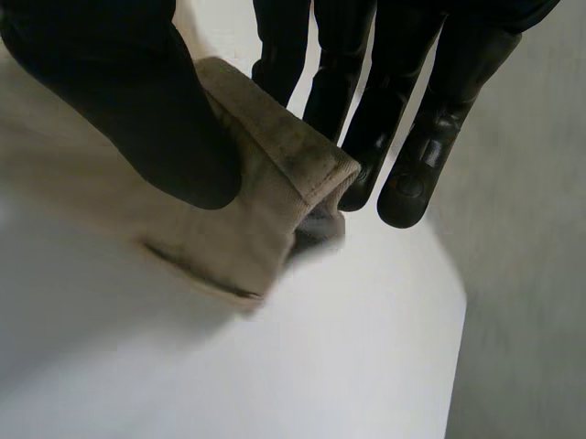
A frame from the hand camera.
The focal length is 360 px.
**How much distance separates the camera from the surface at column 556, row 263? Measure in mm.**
about 608 millimeters

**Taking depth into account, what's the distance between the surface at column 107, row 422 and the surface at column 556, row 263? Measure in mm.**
about 695 millimeters

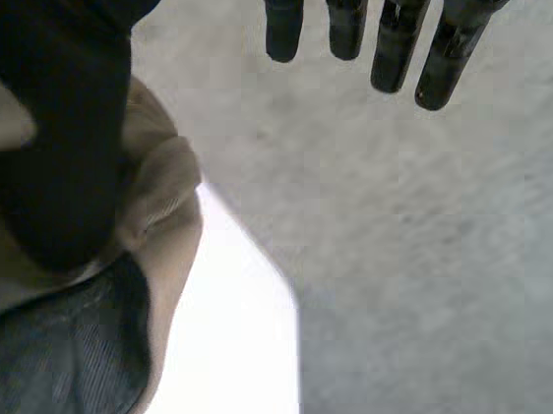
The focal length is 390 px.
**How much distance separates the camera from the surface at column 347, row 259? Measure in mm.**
about 612 millimeters

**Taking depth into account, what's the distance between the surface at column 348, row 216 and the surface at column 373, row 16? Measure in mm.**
about 277 millimeters

